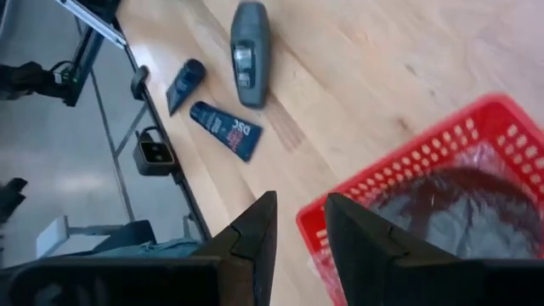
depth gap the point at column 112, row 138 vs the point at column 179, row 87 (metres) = 1.99
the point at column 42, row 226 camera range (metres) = 3.24
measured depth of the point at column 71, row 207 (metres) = 2.80
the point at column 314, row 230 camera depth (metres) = 0.21
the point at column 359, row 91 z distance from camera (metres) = 0.25
